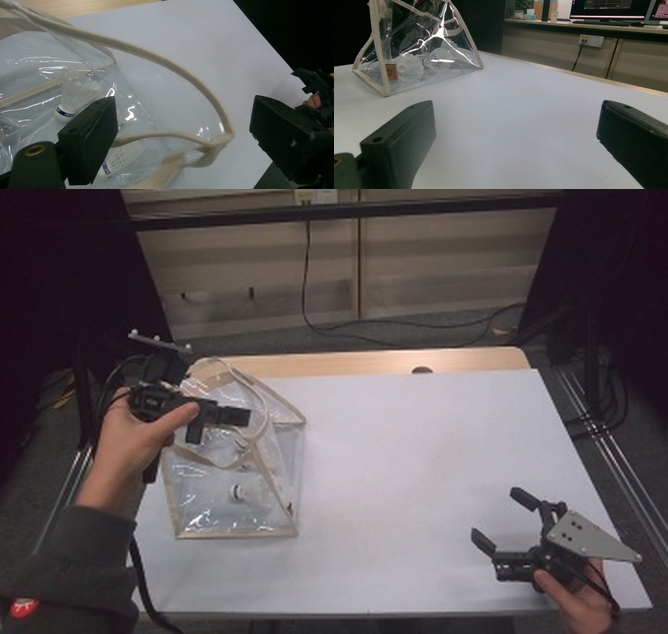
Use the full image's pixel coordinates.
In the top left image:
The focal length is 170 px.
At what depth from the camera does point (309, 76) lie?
39.7 centimetres

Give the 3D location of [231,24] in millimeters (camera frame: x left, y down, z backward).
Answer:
(-205, -224, -546)

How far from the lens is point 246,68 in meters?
0.489

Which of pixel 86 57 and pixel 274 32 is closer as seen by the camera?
pixel 86 57

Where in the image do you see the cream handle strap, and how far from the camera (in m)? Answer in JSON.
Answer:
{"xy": [189, 79], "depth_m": 0.143}

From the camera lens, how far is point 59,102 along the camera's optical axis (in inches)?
11.09

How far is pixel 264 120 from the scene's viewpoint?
8.4 cm

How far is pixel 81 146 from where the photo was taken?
0.202 feet

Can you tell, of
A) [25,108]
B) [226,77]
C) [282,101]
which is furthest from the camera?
[282,101]

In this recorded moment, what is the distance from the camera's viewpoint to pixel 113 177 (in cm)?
26.8

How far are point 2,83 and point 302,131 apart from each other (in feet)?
1.199

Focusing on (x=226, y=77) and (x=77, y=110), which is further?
(x=226, y=77)

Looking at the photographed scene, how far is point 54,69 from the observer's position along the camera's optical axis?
11.70 inches

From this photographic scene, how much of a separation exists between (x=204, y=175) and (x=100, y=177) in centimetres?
18.7

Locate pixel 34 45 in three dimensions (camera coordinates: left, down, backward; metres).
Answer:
(0.236, -0.088, -0.301)

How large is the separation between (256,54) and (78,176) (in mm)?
580

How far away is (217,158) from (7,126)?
357 millimetres

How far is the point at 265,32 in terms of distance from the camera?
2.416 feet
